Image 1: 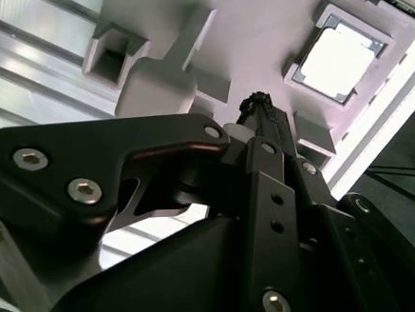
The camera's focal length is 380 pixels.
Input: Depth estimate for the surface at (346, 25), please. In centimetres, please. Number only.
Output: 25.4
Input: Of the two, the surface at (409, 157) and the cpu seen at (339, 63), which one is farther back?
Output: surface at (409, 157)
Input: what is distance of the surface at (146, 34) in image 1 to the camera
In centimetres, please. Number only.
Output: 28.7
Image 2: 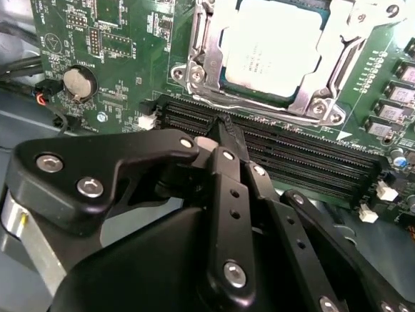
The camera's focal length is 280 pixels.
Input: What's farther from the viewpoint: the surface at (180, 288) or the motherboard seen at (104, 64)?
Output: motherboard seen at (104, 64)
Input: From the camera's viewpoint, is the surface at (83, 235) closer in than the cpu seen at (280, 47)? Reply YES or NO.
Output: YES
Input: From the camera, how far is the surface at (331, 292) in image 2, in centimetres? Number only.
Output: 7.4
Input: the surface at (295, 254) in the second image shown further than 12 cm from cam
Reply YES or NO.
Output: NO
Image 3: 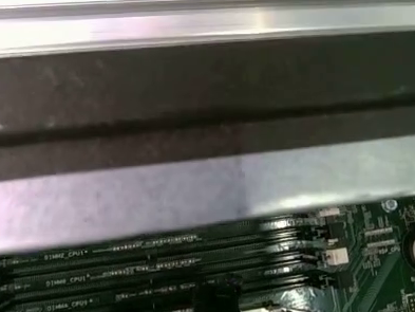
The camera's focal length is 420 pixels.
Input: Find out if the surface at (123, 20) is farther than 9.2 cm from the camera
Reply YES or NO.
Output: YES
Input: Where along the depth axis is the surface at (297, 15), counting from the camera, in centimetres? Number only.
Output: 23.8
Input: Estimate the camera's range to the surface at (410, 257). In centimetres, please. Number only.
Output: 20.7
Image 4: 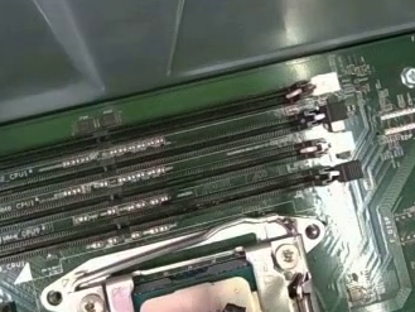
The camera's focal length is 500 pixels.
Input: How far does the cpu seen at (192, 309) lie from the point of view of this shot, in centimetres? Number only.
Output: 17.3
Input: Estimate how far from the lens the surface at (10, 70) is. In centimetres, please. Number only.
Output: 12.7
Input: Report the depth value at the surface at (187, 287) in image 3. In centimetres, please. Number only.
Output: 18.6
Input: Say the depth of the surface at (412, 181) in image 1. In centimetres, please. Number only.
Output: 123.8
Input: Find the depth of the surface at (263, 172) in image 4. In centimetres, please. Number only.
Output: 18.4
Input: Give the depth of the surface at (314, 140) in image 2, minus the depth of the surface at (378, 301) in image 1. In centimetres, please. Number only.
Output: 9.8
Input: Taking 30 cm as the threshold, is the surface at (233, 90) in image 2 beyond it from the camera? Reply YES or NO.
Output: NO
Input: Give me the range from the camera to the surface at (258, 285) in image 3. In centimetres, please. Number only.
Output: 19.2
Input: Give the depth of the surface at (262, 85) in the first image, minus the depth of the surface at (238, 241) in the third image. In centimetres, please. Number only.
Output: 10.6
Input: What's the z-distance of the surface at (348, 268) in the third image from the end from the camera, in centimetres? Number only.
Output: 9.5
